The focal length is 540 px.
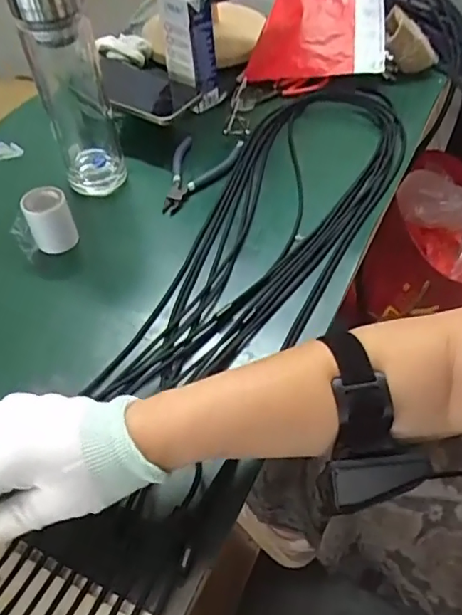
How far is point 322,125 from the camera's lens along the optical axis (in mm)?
687

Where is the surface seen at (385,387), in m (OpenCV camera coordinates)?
(0.098, 0.051, 0.336)

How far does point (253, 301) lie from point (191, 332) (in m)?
0.066

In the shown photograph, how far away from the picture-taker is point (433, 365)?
0.341m

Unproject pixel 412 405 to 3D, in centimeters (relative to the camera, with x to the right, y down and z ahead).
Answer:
(11.6, 6.3, 33.8)

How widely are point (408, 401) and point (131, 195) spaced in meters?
0.414

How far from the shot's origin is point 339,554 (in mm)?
429

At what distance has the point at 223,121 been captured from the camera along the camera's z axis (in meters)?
0.687

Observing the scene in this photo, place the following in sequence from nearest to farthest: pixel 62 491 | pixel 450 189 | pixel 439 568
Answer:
1. pixel 62 491
2. pixel 439 568
3. pixel 450 189

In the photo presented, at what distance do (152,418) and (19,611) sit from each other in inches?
5.70

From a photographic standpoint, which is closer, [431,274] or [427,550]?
[427,550]

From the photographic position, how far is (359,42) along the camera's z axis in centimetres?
73.8

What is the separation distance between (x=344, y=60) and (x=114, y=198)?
357 millimetres

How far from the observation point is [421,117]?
736mm

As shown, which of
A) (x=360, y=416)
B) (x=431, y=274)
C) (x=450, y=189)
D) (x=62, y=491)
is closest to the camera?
(x=62, y=491)

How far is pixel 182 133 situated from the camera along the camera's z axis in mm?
688

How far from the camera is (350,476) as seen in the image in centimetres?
32.6

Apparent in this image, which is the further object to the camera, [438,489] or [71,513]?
[438,489]

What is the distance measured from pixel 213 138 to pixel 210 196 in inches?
4.64

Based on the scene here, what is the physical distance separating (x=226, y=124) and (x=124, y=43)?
0.753 feet

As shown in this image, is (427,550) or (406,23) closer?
(427,550)

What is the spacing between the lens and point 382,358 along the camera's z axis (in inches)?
13.58

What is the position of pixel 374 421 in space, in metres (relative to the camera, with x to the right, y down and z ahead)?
(0.091, 0.073, 0.336)
